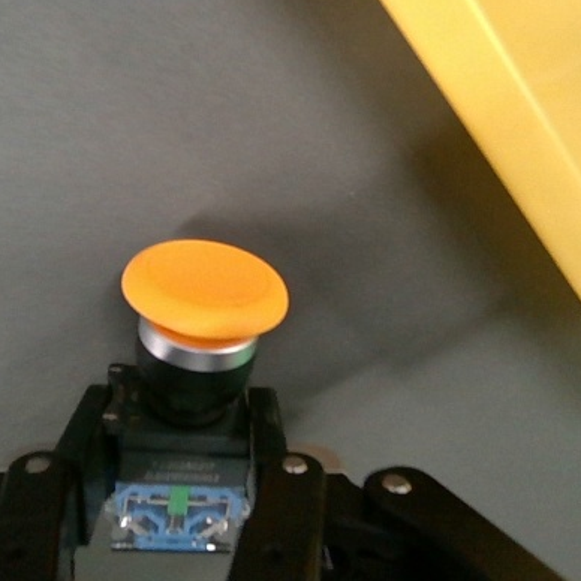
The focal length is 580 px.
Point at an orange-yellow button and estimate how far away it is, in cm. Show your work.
Position in the image: (210, 292)
Opposite edges: (122, 276), (287, 309)
Size in the image = √((287 − 122)² + (309 − 276)²) = 168 px
Actual size ≈ 3.8 cm
Depth = focal length × actual size / size in the image = 580 × 3.8 / 168 = 13.1 cm
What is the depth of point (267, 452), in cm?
12.5
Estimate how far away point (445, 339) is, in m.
0.178
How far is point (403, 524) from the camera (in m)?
0.098
